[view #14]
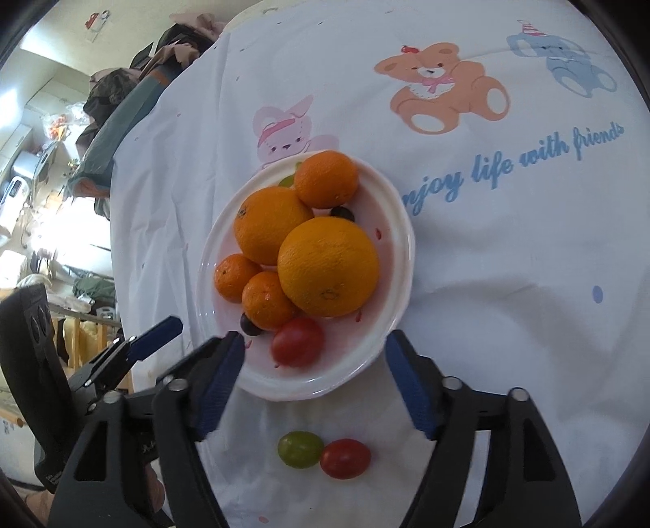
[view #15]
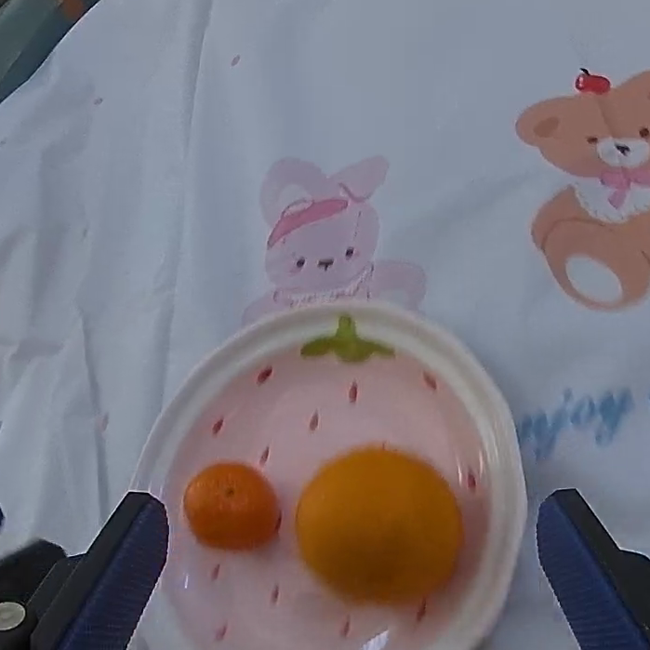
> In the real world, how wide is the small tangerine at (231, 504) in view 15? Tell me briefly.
I'd say 0.046 m.
